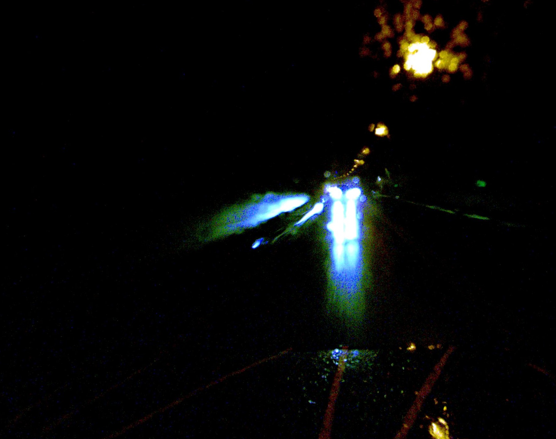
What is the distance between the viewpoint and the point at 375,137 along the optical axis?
72.9 ft

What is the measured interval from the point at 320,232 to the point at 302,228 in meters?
1.46

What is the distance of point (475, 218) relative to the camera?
11.5 m

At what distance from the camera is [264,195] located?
13787 millimetres

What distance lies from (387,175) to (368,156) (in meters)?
11.5

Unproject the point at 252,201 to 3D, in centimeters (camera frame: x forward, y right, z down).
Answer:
(1219, -92, -70)

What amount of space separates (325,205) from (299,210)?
268 inches

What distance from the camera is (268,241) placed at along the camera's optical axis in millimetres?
9511

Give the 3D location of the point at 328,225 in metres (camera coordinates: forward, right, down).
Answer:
(13.04, 2.08, 0.29)

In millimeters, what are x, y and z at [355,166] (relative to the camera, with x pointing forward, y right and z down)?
(60462, 15140, -10506)

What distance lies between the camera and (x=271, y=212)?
14.6 m

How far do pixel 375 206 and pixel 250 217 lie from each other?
11434 millimetres

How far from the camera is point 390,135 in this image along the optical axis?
2081 centimetres

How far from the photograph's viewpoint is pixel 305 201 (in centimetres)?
2526

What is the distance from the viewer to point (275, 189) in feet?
51.4

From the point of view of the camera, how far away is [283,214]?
1649cm

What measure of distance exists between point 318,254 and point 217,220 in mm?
2937
